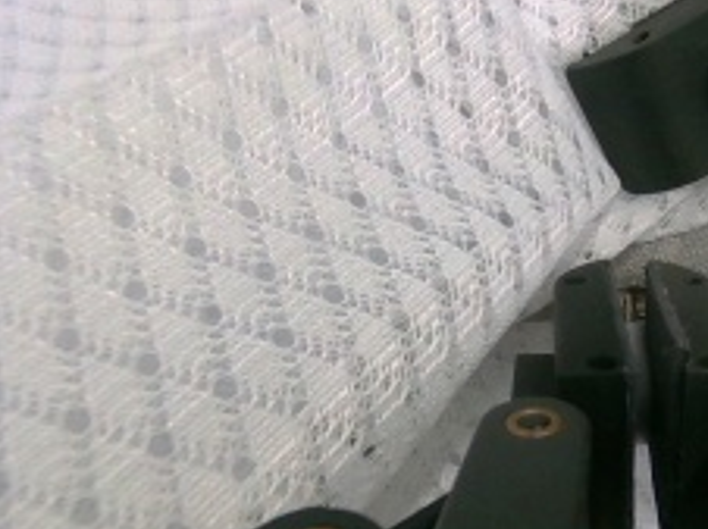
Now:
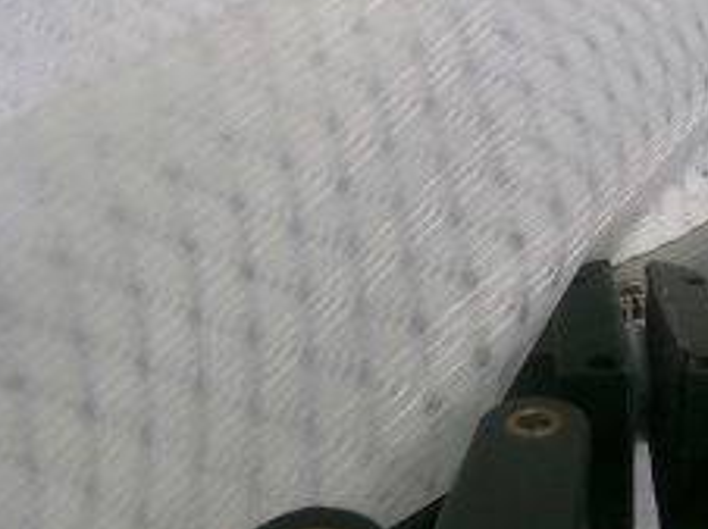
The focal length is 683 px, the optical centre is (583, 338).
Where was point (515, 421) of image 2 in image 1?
on the gripper
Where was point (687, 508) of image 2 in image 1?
on the gripper
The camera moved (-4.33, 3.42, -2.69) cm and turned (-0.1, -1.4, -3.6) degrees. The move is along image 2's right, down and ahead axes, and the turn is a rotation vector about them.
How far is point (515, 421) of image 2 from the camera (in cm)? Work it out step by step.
In image 1: it moves with the camera, so can't triangulate
Depth ≈ 7.8 cm
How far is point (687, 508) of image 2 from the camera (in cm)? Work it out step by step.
In image 1: it moves with the camera, so can't triangulate
Depth ≈ 8.7 cm
